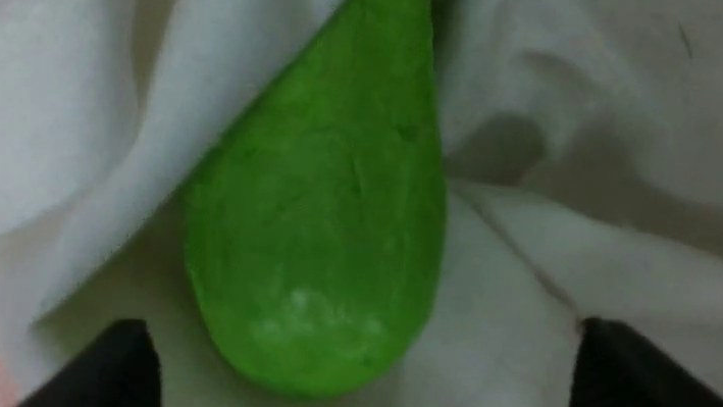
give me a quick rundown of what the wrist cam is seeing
A smooth green object, rounded at the bottom and narrowing toward the top, sits among folds of whitish fabric. Two dark, blurry gripper tips show at the bottom left and bottom right. The image is soft and fairly dim.
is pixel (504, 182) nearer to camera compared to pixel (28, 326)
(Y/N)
N.
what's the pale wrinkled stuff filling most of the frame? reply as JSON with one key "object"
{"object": "cloth"}
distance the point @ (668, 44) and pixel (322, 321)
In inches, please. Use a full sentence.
The real-world distance between the point @ (668, 44) and pixel (322, 321) is approximately 3.9 inches.
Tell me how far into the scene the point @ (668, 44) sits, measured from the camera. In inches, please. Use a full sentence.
The distance between the lens and the point @ (668, 44) is 7.6 inches.
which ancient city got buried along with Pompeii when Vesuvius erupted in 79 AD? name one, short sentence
Herculaneum was also buried by that eruption.
